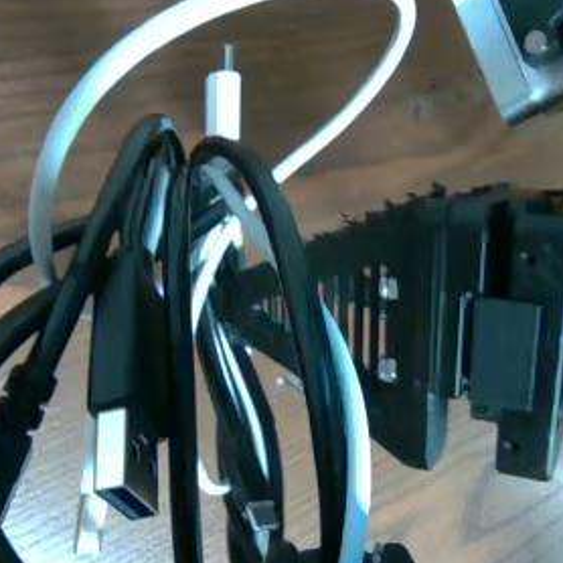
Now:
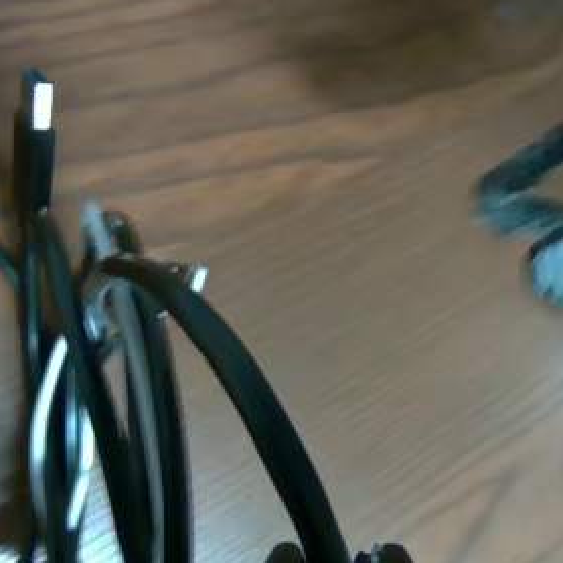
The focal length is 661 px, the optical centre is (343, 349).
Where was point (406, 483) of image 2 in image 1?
[296, 527]
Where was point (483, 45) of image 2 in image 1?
[395, 131]
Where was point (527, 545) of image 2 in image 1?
out of view
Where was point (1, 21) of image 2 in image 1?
out of view
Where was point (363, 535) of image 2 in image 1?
out of view
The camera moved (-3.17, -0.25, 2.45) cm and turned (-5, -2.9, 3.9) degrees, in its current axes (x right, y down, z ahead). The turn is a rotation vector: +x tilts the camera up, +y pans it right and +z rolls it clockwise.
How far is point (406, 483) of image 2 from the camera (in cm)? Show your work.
In image 1: (296, 527)
Lens distortion: small
Without the rotation = (296, 527) rotated by (5, 2.9, -3.9) degrees = (340, 468)
Shift in x = 340 - 406 = -66 px
Pixels from centre = 340 - 343 = -3 px
Depth = (focal length * move right - pixels from centre * move ahead) / shift = (661 * (-3.17) - (-3) * 2.45) / (-66) = (-2095.37 - (-7.35)) / (-66) = -2088.02 / (-66) = 31.6 cm
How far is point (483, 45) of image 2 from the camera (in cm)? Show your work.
In image 1: (395, 131)
Lens distortion: small
Without the rotation = (395, 131) rotated by (5, 2.9, -3.9) degrees = (414, 59)
Shift in x = 414 - 483 = -69 px
Pixels from centre = 414 - 343 = 71 px
Depth = (focal length * move right - pixels from centre * move ahead) / shift = (661 * (-3.17) - 71 * 2.45) / (-69) = (-2095.37 - 173.95) / (-69) = -2269.32 / (-69) = 32.9 cm
